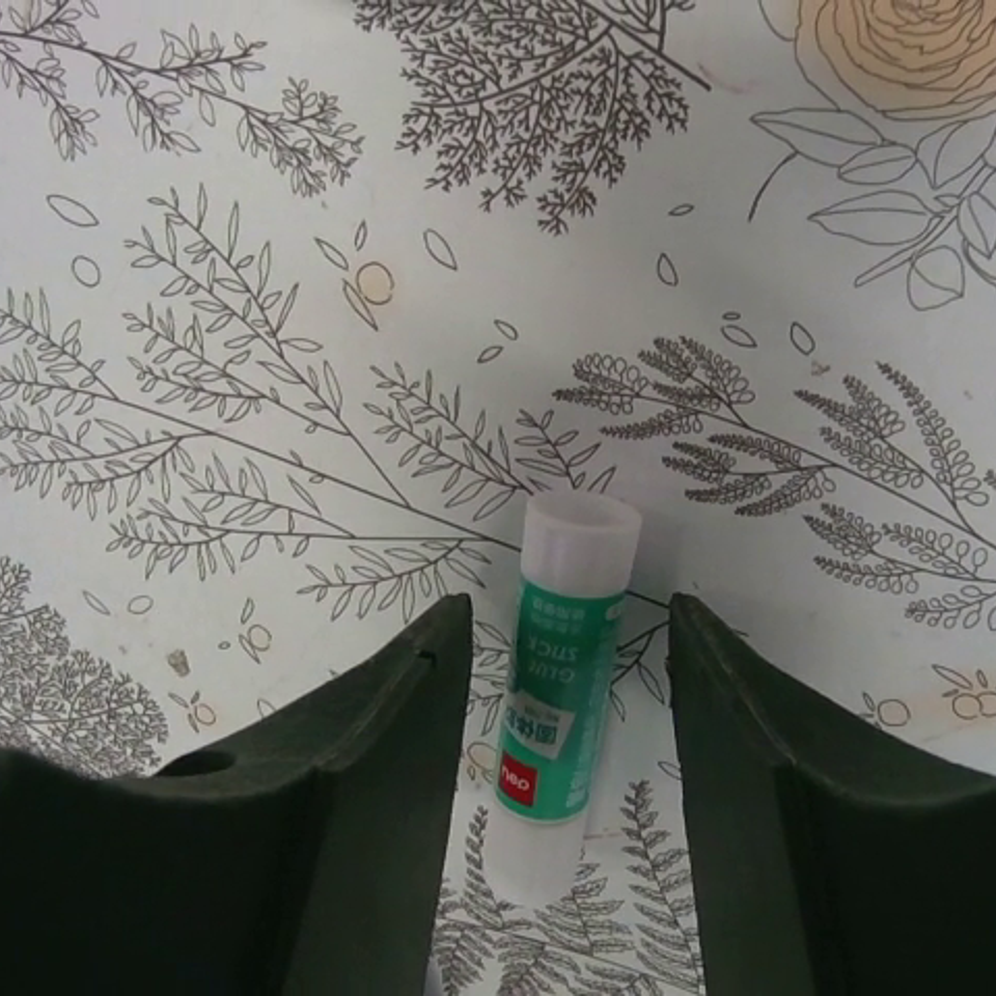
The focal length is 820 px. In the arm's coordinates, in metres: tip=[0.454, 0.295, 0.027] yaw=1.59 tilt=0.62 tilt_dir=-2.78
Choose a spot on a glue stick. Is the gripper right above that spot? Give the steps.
Glue stick: at (582, 538)
Going straight down, the gripper lands at: (567, 611)
Offset right in the picture: about 0.004 m
Offset up in the picture: about 0.018 m
Picture right, in the arm's axes = (cos(yaw), sin(yaw)) = (cos(1.59), sin(1.59)) = (-0.019, 1.000)
Picture up, in the arm's axes = (-sin(yaw), cos(yaw)) = (-1.000, -0.019)
Move = offset right * picture right + offset up * picture up = 0.004 * (-0.019, 1.000) + 0.018 * (-1.000, -0.019) = (-0.018, 0.004) m
Target = tip + move = (0.454, 0.295) + (-0.018, 0.004) = (0.436, 0.299) m
Distance to move = sqrt((-0.018)^2 + 0.004^2) = 0.018 m
Lined up (within 0.02 m)? 0.018 < 0.02, so yes
